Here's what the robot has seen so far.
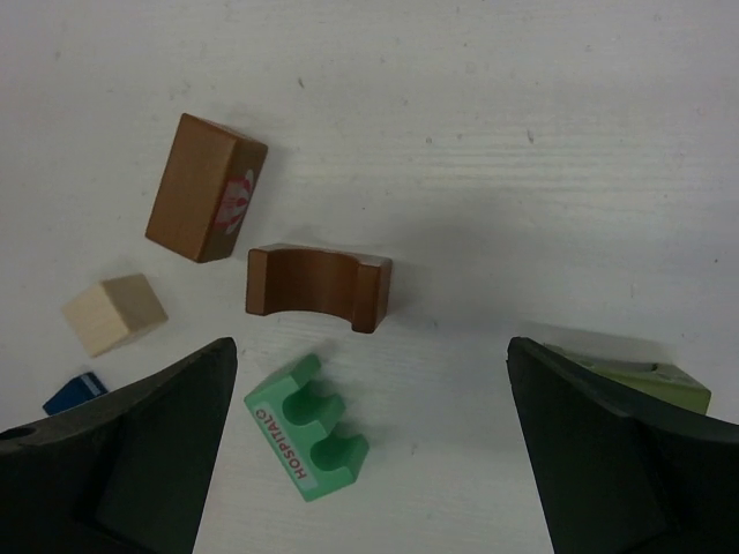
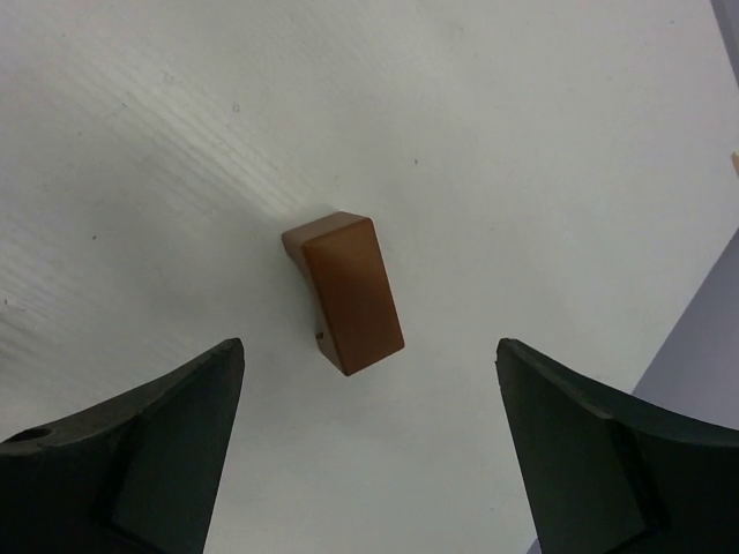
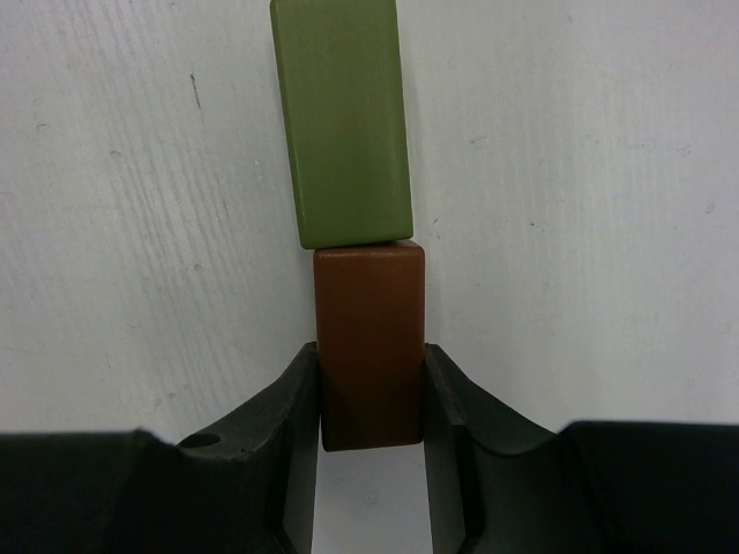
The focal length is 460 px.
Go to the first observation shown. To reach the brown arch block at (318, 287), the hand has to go left.
